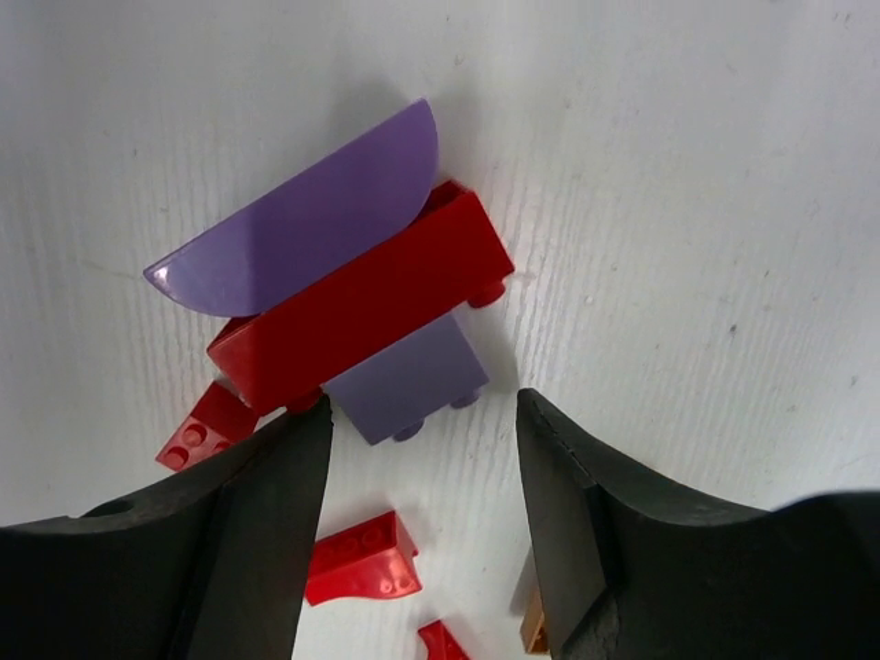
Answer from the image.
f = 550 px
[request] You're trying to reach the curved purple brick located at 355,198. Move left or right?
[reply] left
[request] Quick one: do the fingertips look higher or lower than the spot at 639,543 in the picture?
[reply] higher
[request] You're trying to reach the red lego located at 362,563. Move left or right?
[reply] left
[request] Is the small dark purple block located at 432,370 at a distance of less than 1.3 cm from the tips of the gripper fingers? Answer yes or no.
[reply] no
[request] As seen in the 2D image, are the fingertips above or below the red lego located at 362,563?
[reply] above
